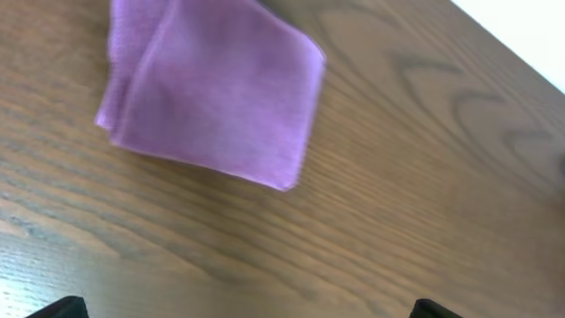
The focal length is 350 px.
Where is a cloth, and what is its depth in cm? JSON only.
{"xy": [212, 92], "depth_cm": 23.8}
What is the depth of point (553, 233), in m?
0.483
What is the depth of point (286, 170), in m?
0.274
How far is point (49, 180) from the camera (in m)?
0.228
